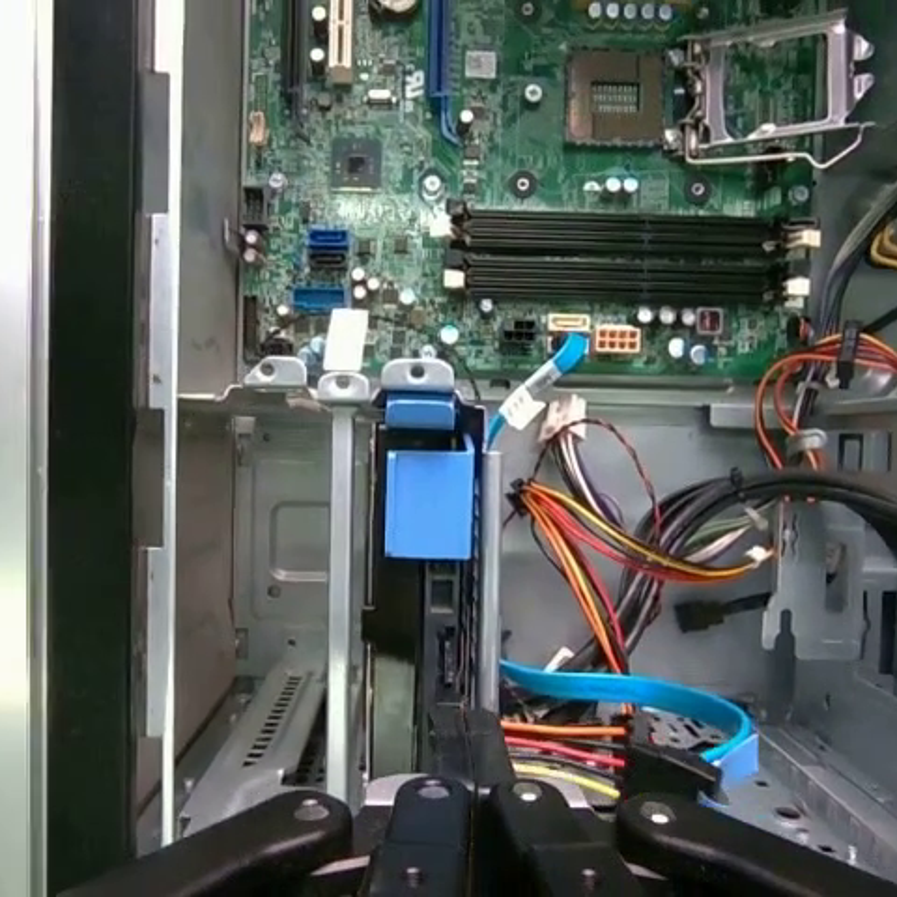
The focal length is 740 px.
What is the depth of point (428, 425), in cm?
17.5
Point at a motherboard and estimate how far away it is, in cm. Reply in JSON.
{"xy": [471, 172], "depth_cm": 31.3}
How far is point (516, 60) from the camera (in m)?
0.313
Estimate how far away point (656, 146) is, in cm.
31.2
